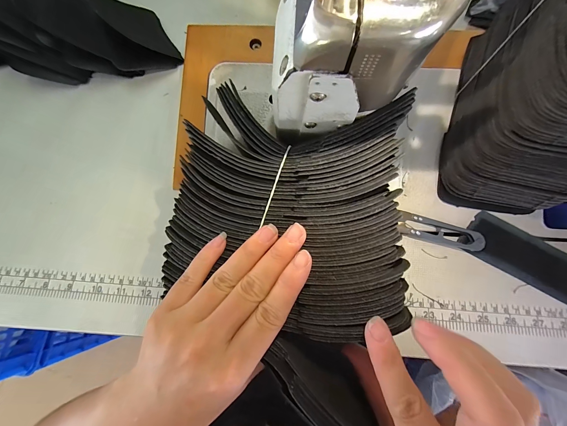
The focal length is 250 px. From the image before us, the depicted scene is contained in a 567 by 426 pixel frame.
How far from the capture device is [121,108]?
11.87 inches

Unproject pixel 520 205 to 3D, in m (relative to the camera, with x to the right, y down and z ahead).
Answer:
(0.223, -0.007, 0.234)

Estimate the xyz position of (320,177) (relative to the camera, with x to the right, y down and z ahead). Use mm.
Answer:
(23, -22, 156)

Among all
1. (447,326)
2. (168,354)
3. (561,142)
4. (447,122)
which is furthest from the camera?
(447,122)

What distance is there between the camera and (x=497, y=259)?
0.250 m

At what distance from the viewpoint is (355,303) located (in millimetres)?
148

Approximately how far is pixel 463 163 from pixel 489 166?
20 millimetres

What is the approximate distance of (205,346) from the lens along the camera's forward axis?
0.138 meters

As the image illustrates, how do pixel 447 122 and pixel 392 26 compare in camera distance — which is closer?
pixel 392 26

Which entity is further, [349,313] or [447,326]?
[447,326]

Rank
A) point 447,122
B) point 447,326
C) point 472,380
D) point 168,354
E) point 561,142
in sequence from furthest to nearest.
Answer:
point 447,122, point 447,326, point 561,142, point 168,354, point 472,380

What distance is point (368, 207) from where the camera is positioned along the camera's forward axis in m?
0.154

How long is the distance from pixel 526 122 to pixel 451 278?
0.150m

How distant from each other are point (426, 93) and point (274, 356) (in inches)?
11.59

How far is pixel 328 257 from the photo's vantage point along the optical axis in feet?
0.512

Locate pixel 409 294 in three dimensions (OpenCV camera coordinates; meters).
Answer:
(0.124, 0.080, 0.247)

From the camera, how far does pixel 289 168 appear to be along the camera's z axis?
0.162m

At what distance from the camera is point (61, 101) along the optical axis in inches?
12.06

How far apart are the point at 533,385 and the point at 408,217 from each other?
1.200 feet

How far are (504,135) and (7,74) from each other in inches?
21.24

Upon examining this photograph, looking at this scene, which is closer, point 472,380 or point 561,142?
point 472,380

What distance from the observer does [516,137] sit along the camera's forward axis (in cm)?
18.1

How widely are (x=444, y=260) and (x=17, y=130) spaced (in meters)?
0.503
